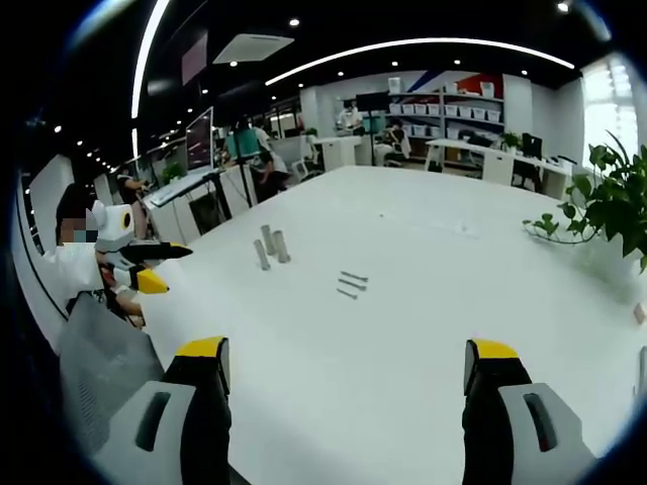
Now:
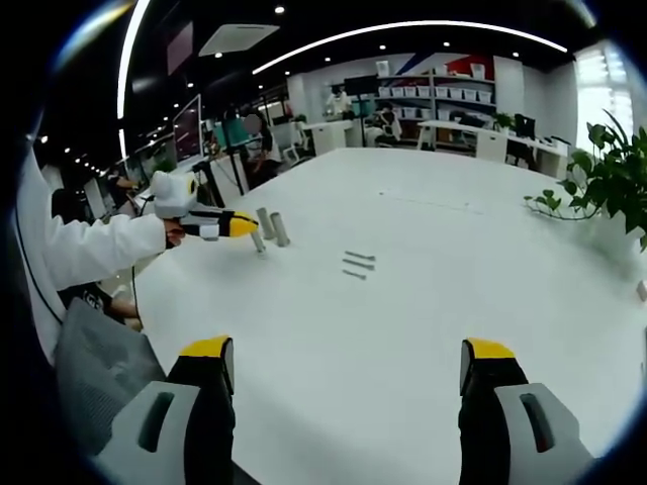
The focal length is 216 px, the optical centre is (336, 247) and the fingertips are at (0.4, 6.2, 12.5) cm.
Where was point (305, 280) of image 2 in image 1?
[301, 296]
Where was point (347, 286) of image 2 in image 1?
[340, 305]
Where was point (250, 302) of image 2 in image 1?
[248, 312]
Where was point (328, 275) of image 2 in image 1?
[323, 293]
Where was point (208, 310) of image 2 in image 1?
[210, 316]
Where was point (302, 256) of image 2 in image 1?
[301, 272]
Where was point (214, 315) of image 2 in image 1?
[216, 321]
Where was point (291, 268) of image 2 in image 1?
[290, 283]
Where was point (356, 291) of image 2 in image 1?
[348, 309]
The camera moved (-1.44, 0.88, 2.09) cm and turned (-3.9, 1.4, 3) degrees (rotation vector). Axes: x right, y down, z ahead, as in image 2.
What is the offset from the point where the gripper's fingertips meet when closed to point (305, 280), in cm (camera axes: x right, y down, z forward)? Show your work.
Match in image 1: (301, 296)
Lens distortion: small
With the camera's turn undone = (301, 296) rotated by (3.9, -1.4, -3) degrees = (298, 283)
Parallax in x = 298 - 305 = -7 px, too small to triangulate
Depth by eye ≈ 31.8 cm
Right of the camera = (x - centre x) * depth / focal length = (305 - 336) * 31.8 / 216 = -4.6 cm
Down from the camera = (y - centre y) * depth / focal length = (280 - 247) * 31.8 / 216 = 4.9 cm
Offset = (right, down, depth) - fingertips = (-4.6, 4.9, 31.8) - (0.4, 6.2, 12.5) = (-5.0, -1.3, 19.3) cm
Between the fingers? no
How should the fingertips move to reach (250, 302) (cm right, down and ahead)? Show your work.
Match in image 1: (248, 312)
Lens distortion: small
With the camera's turn undone = (248, 312) rotated by (3.9, -1.4, -3) degrees = (247, 301)
Parallax in x = 247 - 250 = -3 px, too small to triangulate
Depth by eye ≈ 29.4 cm
Right of the camera ≈ -12.8 cm
Down from the camera ≈ 8.1 cm
Offset = (right, down, depth) - fingertips = (-12.8, 8.1, 29.4) - (0.4, 6.2, 12.5) = (-13.2, 1.9, 16.9) cm
Between the fingers? no
